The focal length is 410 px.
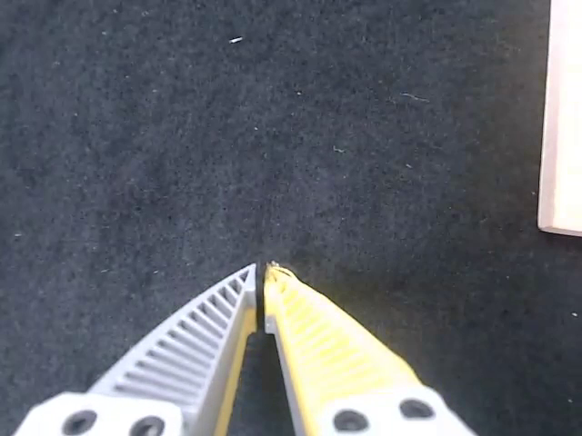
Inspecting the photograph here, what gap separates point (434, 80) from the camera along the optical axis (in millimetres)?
145

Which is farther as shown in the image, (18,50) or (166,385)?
(18,50)

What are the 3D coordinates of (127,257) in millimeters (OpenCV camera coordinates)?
(-52, 15, 139)

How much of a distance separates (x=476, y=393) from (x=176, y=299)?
0.329ft

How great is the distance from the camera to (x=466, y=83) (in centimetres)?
14.4

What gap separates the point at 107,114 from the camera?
14.6cm

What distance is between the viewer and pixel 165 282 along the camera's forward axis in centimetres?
13.9

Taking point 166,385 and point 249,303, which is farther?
point 249,303

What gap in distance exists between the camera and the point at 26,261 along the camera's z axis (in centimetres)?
14.1

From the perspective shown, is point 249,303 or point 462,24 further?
point 462,24

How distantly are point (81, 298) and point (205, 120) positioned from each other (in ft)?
0.241

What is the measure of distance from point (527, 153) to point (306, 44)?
0.085m

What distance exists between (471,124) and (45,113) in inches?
5.86

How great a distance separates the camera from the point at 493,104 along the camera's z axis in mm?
143

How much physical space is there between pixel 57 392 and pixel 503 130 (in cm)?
17.3

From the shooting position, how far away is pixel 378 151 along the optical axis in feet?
0.466

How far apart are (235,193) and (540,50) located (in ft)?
0.383

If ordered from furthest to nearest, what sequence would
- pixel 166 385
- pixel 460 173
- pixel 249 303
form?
pixel 460 173, pixel 249 303, pixel 166 385

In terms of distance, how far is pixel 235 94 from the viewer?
146mm

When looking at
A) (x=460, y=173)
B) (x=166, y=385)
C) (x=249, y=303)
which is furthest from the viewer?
(x=460, y=173)

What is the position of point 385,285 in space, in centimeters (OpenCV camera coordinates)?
(3.4, 2.4, 13.6)

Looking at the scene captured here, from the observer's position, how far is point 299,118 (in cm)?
14.4

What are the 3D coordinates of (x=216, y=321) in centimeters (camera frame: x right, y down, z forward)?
(-1.6, 2.7, 10.3)
